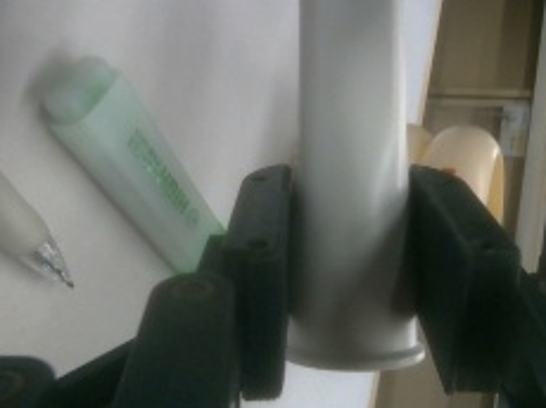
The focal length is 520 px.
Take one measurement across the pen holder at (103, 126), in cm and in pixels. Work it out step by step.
Real size ≈ 2.4 cm
Edges: (104, 191), (164, 140)
Apparent size = sqrt((164 - 104)^2 + (191 - 140)^2) = 79 px
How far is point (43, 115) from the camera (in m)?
0.142
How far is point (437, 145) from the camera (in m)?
0.239
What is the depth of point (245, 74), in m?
0.229
